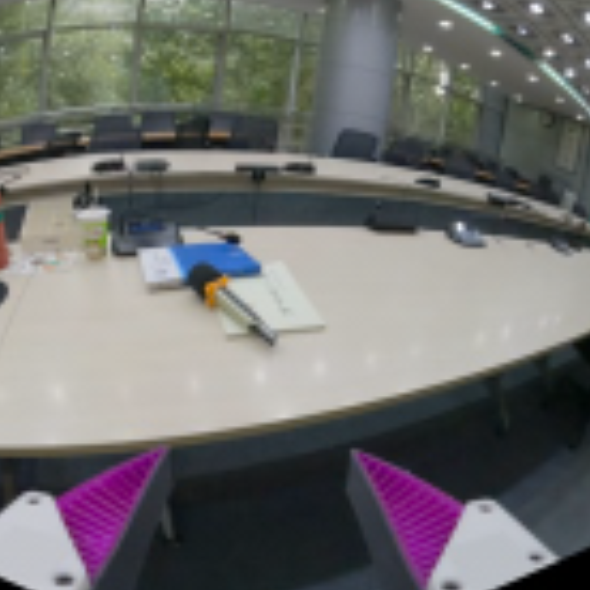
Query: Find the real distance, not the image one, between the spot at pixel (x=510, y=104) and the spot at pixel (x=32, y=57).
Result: 10.37 m or so.
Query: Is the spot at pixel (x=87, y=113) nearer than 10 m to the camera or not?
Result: yes
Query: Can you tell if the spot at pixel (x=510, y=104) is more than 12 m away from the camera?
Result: no
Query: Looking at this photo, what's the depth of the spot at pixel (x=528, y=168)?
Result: I'd say 7.83 m.
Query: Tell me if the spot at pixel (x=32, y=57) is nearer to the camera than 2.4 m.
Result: no
